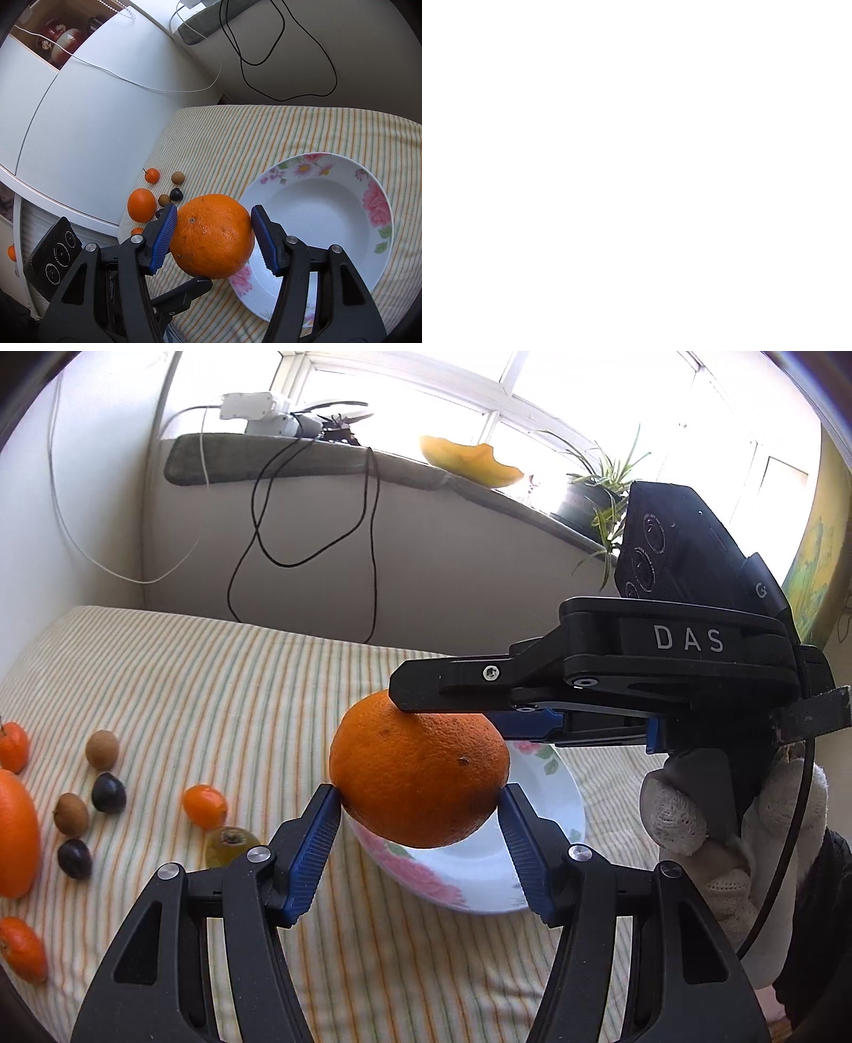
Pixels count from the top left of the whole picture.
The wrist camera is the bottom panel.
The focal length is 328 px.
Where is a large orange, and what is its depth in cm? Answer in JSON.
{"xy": [420, 777], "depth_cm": 10.4}
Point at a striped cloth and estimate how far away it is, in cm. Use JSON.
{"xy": [213, 681], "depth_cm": 22.2}
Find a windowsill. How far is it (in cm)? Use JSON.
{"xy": [298, 462], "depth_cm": 32.1}
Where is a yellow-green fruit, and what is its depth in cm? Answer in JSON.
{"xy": [228, 844], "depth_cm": 12.5}
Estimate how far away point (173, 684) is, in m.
0.207
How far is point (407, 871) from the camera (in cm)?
14.8
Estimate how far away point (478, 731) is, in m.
0.117
